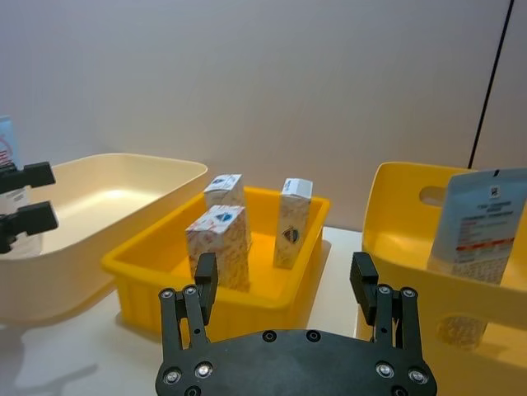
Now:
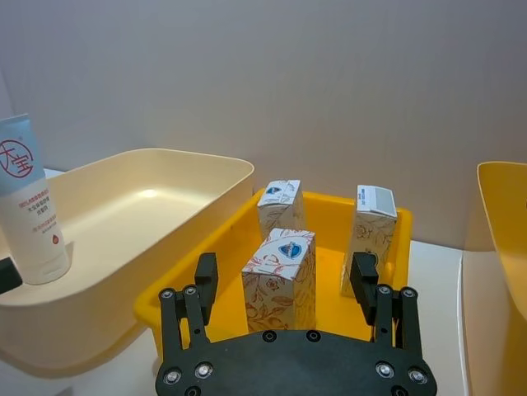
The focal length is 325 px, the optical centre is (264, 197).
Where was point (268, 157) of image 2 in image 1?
[220, 161]
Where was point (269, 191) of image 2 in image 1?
[215, 182]
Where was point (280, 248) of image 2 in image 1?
[216, 216]
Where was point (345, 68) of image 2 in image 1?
[280, 87]
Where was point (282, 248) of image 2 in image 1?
[217, 216]
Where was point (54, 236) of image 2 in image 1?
hidden
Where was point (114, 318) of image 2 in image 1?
[84, 278]
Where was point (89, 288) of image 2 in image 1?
[65, 249]
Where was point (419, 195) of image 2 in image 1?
[341, 190]
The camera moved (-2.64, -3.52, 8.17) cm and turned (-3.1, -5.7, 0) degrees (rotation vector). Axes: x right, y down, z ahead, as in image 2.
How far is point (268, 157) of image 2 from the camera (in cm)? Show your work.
Same point in image 1: (220, 161)
Lens distortion: small
Corrected for the turn = (220, 161) rotated by (3.1, 5.7, 0) degrees = (252, 143)
Disparity in x = 252 - 268 = -16 px
Pixels from centre = 252 - 264 = -12 px
Depth = (focal length * move right - pixels from centre * move ahead) / disparity = (325 * (-2.64) - (-12) * 8.17) / (-16) = (-858 - (-98.04)) / (-16) = -759.96 / (-16) = 47.5 cm
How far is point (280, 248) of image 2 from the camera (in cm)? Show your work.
Same point in image 1: (216, 216)
Lens distortion: small
Corrected for the turn = (216, 216) rotated by (3.1, 5.7, 0) degrees = (249, 198)
Disparity in y = 198 - 248 = -50 px
Pixels from centre = 198 - 197 = 1 px
Depth = (focal length * move down - pixels from centre * move ahead) / disparity = (325 * (-3.52) - 1 * 8.17) / (-50) = (-1144 - 8.17) / (-50) = -1152.17 / (-50) = 23.0 cm
